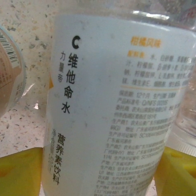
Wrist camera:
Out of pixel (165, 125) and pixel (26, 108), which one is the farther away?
pixel (26, 108)
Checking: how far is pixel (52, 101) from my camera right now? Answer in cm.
roughly 6.7 centimeters
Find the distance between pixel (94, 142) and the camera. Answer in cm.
roughly 6.0 centimeters
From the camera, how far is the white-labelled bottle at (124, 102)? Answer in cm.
roughly 5.6 centimeters
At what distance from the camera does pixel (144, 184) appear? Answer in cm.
roughly 7.4 centimeters
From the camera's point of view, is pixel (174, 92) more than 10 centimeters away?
nope
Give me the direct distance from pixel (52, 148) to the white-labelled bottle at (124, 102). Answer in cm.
roughly 3.8 centimeters
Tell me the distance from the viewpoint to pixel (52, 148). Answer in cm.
roughly 6.9 centimeters
